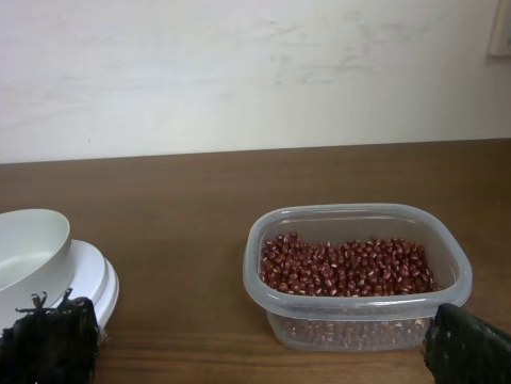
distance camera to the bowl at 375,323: 23.4 centimetres.
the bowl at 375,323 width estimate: 15.7 centimetres.
